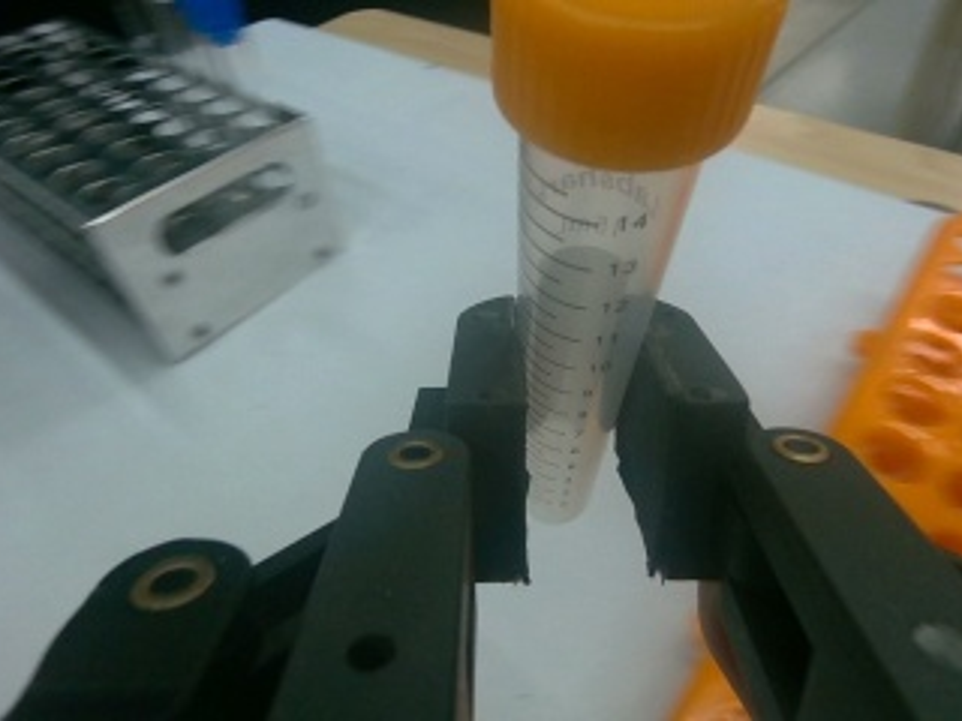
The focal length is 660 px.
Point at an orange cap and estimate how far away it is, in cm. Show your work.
Location: (626, 76)
Endpoints: (494, 85), (756, 85)
Size in pixels = 756 - 494 = 262 px
Actual size ≈ 2.1 cm
Depth = focal length × actual size / size in pixels = 660 × 2.1 / 262 = 5.3 cm
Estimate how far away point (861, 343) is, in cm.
26.2
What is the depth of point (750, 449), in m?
0.075
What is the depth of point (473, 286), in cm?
31.3
